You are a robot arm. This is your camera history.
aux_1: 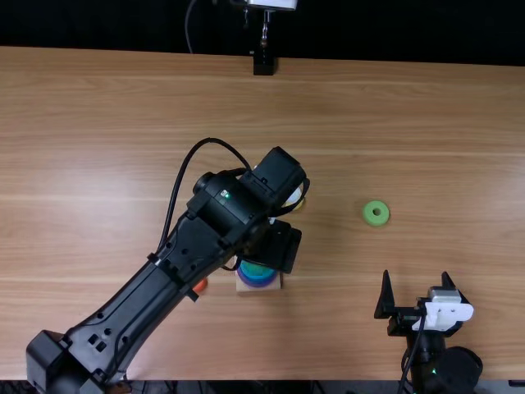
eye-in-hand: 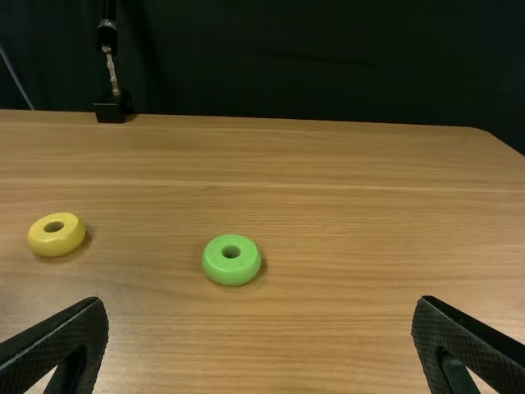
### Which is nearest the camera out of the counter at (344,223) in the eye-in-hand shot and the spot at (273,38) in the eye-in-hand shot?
The counter at (344,223) in the eye-in-hand shot.

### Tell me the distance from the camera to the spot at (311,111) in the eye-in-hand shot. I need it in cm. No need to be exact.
Around 67 cm.

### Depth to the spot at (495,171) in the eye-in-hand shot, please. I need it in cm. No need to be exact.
Around 47 cm.

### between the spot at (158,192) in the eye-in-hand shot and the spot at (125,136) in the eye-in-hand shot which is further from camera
The spot at (125,136) in the eye-in-hand shot.

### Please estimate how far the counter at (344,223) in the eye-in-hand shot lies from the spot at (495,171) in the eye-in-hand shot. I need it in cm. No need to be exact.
Around 29 cm.

